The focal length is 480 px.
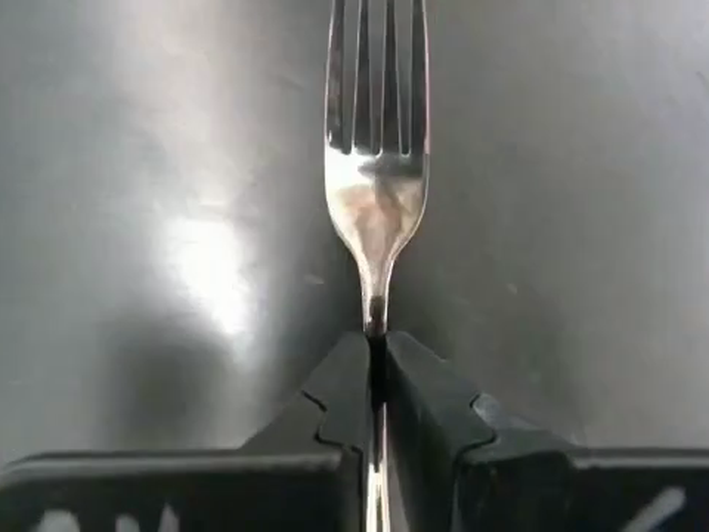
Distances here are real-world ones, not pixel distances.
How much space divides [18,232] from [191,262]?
0.134ft

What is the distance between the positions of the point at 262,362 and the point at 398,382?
0.125ft

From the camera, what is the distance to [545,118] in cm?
11.4

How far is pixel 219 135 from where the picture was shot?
0.360 ft

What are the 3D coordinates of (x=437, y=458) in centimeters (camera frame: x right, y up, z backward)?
(1.1, -2.6, -6.5)

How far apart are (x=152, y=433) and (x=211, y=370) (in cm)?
2.0

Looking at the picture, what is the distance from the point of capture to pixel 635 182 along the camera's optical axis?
0.115 m

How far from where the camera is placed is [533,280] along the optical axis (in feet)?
0.371

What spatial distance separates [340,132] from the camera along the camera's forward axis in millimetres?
108

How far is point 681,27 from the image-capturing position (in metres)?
0.117

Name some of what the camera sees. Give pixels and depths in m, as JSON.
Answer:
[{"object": "silver fork", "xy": [375, 163], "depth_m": 0.107}, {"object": "dark table", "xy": [77, 222], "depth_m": 0.107}]

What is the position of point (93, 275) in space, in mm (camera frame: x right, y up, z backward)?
(-60, -2, -107)

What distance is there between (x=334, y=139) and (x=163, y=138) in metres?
0.040

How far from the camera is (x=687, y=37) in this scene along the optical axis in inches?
4.60

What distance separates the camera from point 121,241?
0.108 metres
